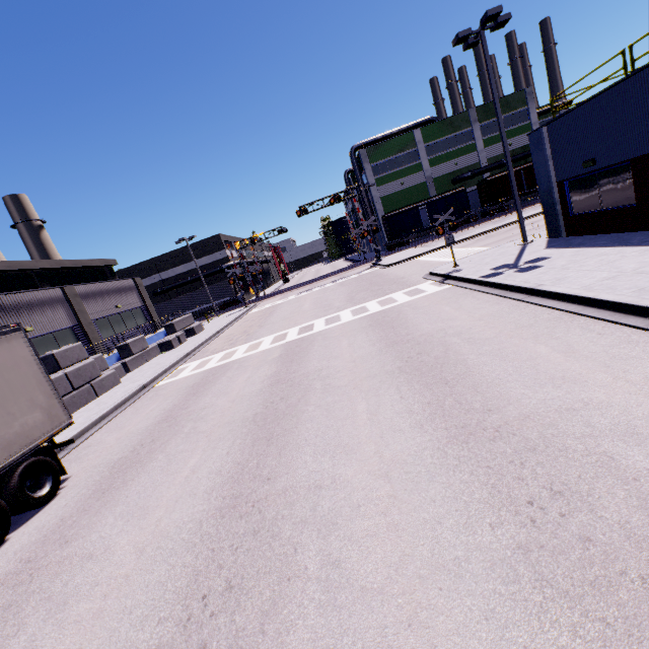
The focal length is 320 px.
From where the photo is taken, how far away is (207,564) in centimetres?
412

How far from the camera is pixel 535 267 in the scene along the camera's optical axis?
11.5 meters

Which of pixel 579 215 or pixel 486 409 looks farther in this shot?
pixel 579 215

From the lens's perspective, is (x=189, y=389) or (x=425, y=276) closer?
(x=189, y=389)

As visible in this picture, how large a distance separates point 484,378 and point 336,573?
426 centimetres

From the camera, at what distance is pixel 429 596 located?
292 cm

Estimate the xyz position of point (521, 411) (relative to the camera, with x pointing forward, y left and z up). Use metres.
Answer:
(4.88, -2.97, -1.30)

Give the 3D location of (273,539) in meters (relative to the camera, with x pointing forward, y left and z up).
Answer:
(4.14, 0.65, -2.75)

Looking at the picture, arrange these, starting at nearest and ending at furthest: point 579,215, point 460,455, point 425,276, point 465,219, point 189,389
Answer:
point 460,455
point 189,389
point 579,215
point 425,276
point 465,219

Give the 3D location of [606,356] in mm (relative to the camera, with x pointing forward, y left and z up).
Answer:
(5473, -4763, -539)

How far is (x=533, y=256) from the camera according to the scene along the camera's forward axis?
13328 mm

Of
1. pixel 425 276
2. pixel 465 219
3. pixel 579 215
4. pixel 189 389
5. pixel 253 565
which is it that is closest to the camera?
pixel 253 565

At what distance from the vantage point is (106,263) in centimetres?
3738

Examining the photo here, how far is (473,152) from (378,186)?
1414cm

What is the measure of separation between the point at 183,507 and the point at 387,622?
3.95 meters

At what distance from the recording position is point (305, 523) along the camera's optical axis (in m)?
4.21

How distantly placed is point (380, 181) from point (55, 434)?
48255 millimetres

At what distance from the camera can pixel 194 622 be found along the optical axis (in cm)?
344

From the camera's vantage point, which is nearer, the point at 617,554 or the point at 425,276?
the point at 617,554

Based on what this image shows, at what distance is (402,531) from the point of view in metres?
3.63

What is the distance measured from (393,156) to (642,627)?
5214cm

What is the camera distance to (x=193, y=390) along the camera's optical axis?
1228 cm

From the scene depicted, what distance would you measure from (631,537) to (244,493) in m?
4.72
